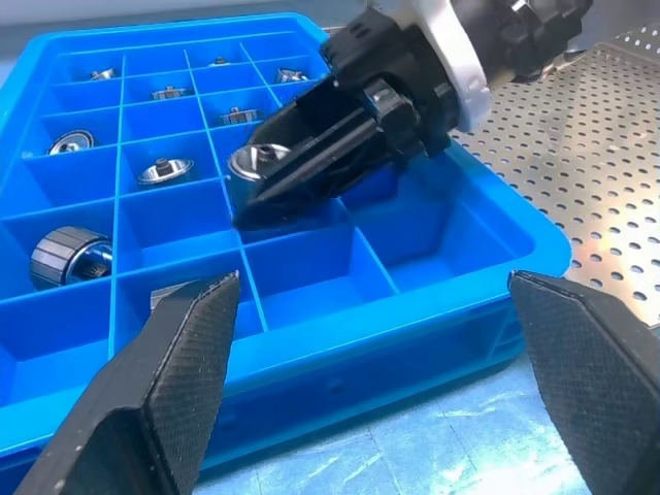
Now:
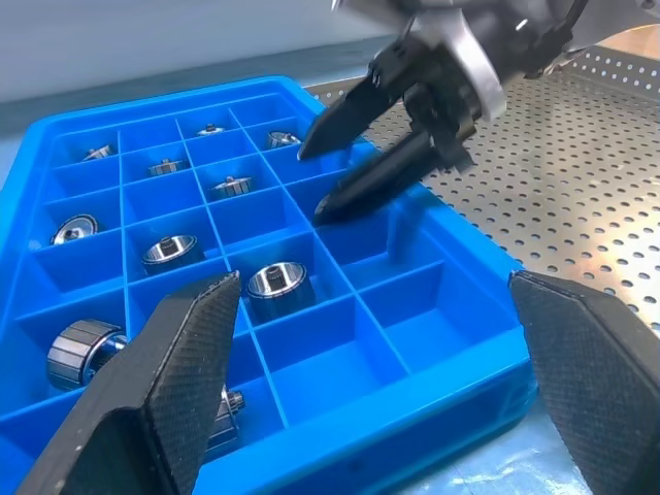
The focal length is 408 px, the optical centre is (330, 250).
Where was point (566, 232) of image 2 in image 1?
[578, 193]
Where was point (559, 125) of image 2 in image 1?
[583, 90]
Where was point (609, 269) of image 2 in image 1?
[617, 234]
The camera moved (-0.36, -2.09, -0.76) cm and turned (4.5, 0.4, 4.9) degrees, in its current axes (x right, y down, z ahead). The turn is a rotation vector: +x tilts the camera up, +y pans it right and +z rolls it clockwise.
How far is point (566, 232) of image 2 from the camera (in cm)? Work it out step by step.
Same point in image 1: (578, 193)
Lens distortion: small
Corrected for the turn = (578, 193) rotated by (-4.5, -0.4, -4.9) degrees = (567, 205)
Shift in y = 205 - 232 = -27 px
Pixels from centre = 205 - 250 = -45 px
Depth = (focal length × move down - pixels from centre × move ahead) / shift = (408 × (-2.09) - (-45) × (-0.76)) / (-27) = (-852.72 - 34.2) / (-27) = -886.92 / (-27) = 32.8 cm
